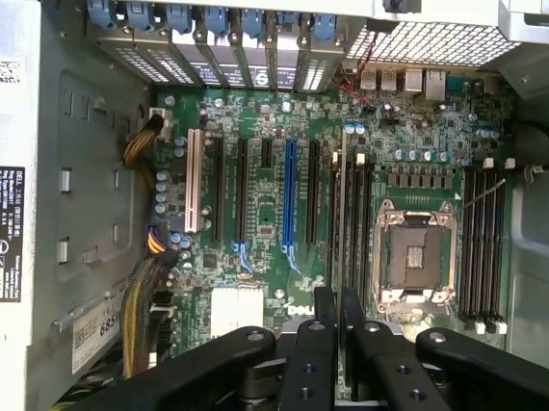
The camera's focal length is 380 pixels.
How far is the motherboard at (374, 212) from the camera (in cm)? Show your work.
Physical span ≈ 32.0 cm
Edge pixels: (153, 218), (508, 210)
Apparent span = √((508 - 153)² + (218 - 210)²) = 355 px
Distance from the camera = focal length · physical span / apparent span = 380 · 32.0 / 355 = 34.3 cm
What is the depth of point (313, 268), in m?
0.337
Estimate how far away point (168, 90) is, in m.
0.326
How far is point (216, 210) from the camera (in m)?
0.321
